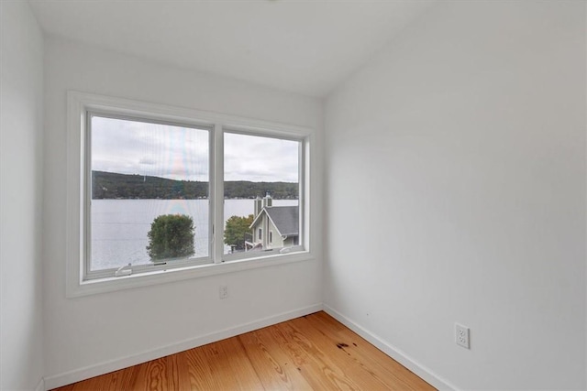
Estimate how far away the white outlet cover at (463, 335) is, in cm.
157.9
